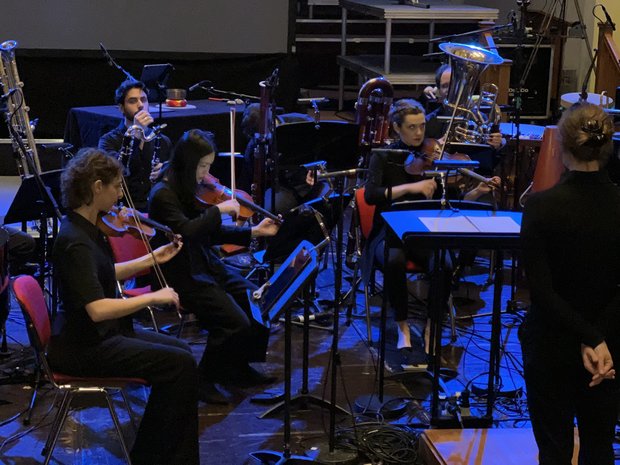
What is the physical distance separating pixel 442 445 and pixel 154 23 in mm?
11461

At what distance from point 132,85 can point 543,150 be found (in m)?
2.96

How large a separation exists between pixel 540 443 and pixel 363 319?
5.38 meters

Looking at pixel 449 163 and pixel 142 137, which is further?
pixel 142 137

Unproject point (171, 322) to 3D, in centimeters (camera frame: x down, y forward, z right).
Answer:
(55, 1035, -84)

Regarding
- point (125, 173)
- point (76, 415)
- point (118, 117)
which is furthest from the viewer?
point (118, 117)

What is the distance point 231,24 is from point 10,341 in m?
9.00

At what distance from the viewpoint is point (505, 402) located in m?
8.47

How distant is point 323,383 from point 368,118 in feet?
7.99

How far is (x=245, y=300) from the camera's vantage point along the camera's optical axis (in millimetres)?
8996

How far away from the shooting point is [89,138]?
14412mm

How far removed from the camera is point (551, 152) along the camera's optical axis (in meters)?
9.78

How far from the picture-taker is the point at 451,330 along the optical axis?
10.0 meters

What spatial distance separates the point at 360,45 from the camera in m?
20.5

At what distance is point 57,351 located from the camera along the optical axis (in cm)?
676

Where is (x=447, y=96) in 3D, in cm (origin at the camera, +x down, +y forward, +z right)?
(-88, 1098, 89)

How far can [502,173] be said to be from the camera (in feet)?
40.4

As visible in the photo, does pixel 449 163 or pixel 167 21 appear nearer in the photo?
pixel 449 163

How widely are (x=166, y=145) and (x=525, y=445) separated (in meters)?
5.19

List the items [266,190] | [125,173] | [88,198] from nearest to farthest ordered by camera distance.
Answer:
[88,198], [125,173], [266,190]

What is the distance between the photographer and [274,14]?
18371 mm

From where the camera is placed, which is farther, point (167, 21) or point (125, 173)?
point (167, 21)

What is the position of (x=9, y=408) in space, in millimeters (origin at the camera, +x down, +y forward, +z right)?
(849, 8225, -1450)
